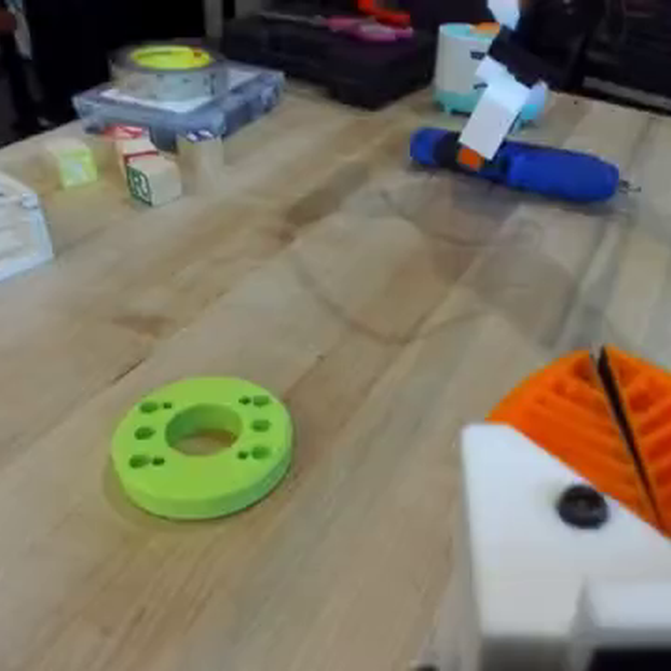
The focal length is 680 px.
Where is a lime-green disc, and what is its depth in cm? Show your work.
Location: (181, 485)
Opposite edges: (112, 449), (291, 449)
Apparent size = 291 - 112 = 179 px
Actual size ≈ 8.7 cm
Distance from the camera = focal length × actual size / apparent size = 680 × 8.7 / 179 = 33.1 cm
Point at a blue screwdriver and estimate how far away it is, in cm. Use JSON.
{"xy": [571, 176], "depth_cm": 63.4}
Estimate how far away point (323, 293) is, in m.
0.497
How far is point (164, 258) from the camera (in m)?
0.514
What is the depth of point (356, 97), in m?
0.805
